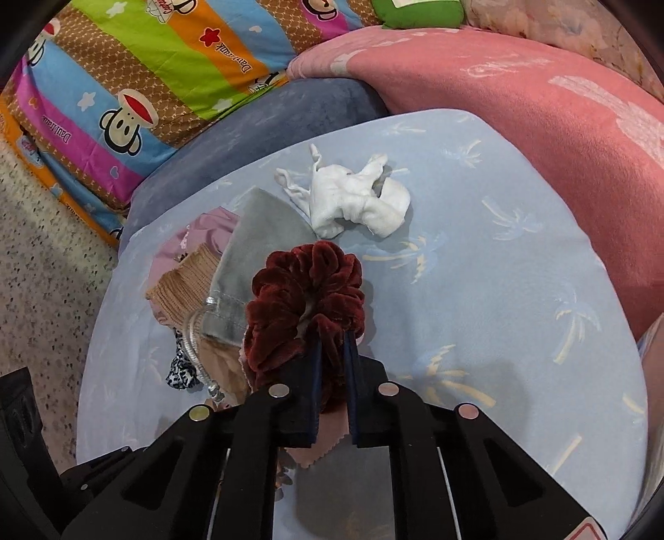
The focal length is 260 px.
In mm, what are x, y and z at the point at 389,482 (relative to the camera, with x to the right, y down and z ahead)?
(28, 102, 98)

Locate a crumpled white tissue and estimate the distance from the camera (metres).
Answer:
[356, 199], 0.149 metres

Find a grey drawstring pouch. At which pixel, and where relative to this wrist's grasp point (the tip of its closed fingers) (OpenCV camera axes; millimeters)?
(257, 258), offset (-44, -48, 11)

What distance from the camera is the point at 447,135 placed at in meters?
0.22

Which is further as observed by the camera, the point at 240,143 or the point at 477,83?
the point at 240,143

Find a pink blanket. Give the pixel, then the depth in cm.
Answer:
(518, 116), 19.3 cm

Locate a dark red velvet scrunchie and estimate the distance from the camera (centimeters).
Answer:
[299, 290], 12.0 centimeters

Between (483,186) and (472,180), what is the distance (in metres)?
0.01

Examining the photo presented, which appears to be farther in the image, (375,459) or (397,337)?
(397,337)

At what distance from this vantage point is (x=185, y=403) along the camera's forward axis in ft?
0.53

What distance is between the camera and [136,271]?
12.54 inches

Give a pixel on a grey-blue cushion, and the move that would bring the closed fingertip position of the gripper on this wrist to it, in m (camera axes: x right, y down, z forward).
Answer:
(270, 121), offset (-0.140, -0.382, 0.343)

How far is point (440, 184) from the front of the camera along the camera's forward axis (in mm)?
189

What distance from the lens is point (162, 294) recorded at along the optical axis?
0.12 m

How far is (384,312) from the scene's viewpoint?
15.0 centimetres

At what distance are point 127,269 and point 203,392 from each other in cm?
33.2

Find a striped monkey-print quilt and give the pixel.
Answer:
[137,74]

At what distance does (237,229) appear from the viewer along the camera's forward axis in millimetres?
141

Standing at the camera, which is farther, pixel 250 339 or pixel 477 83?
pixel 477 83

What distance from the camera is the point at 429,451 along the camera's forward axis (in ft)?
0.17

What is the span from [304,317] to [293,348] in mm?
19

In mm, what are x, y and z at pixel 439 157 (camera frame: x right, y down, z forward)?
(98, -114, 207)

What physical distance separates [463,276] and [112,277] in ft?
1.86
